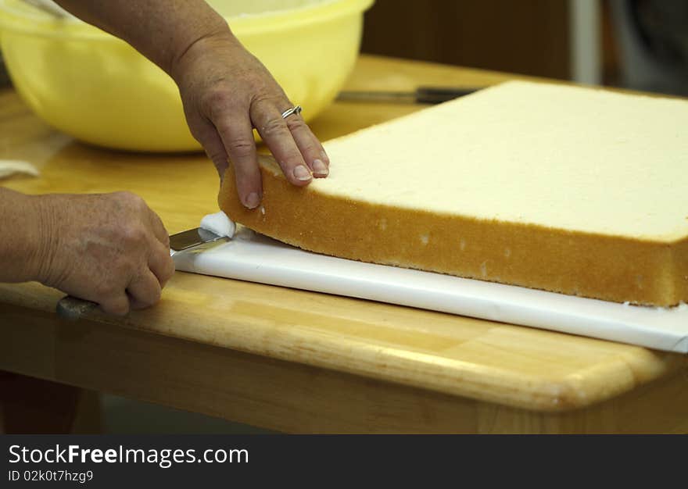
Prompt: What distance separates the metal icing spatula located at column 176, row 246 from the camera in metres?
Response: 1.7

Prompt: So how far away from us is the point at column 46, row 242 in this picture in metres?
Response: 1.5

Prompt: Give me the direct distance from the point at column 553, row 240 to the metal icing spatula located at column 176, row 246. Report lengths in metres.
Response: 0.4

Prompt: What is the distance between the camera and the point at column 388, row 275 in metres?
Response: 1.6

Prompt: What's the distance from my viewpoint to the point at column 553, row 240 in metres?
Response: 1.5

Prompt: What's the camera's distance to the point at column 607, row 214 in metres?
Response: 1.5

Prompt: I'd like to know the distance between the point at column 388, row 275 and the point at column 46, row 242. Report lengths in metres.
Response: 0.3

